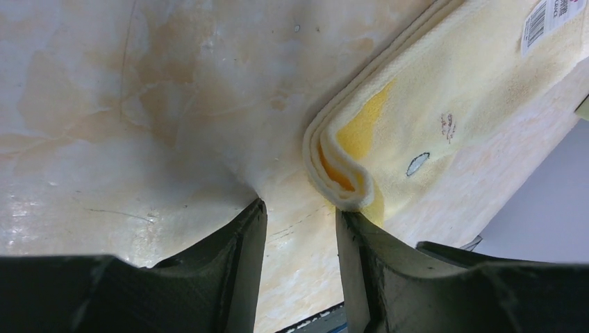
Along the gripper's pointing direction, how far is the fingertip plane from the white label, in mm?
104 millimetres
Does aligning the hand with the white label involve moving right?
Yes
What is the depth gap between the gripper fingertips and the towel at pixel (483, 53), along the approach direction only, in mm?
77 millimetres
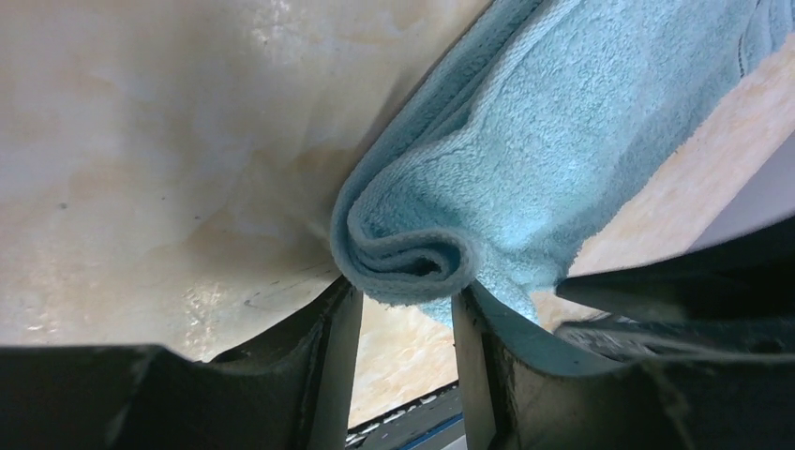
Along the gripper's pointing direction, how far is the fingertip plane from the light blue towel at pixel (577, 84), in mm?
48 millimetres
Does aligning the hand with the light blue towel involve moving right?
Yes
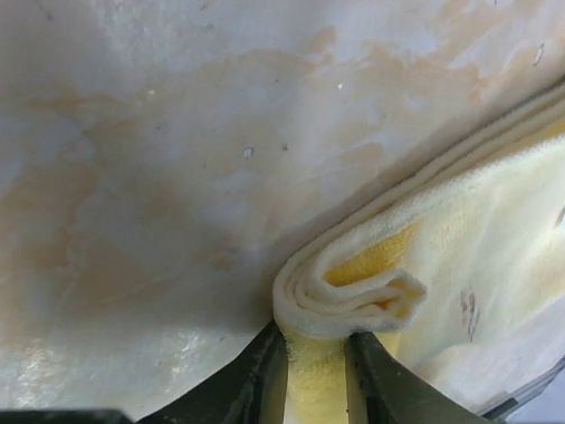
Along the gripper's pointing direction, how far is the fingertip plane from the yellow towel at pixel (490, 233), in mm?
41 millimetres
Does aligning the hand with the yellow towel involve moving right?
Yes
